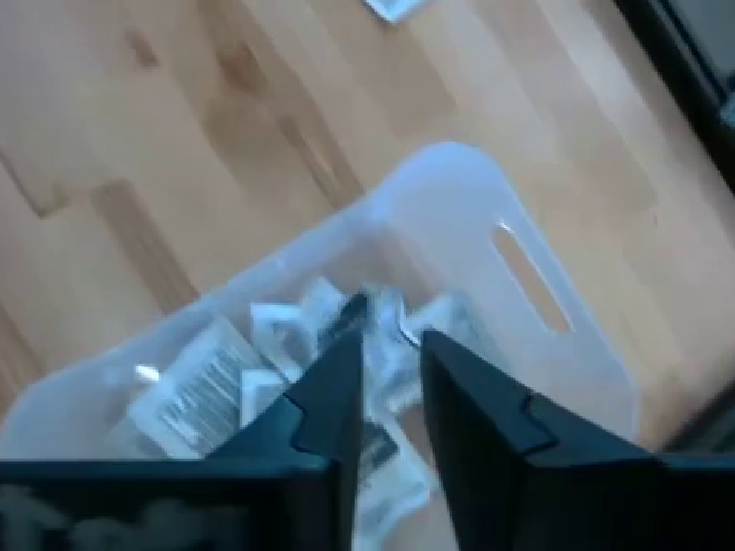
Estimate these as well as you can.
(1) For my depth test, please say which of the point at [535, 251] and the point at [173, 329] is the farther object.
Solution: The point at [173, 329]
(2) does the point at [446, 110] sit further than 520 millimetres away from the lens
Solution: No
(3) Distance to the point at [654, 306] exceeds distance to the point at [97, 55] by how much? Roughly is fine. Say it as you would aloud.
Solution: Fifty-nine millimetres
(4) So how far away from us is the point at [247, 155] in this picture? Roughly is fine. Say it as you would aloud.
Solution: Two hundred fifty-four millimetres
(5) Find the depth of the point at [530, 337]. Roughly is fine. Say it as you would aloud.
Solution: Two hundred thirty-five millimetres
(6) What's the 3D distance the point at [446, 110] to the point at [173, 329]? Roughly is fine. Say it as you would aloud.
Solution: One hundred eighty-nine millimetres
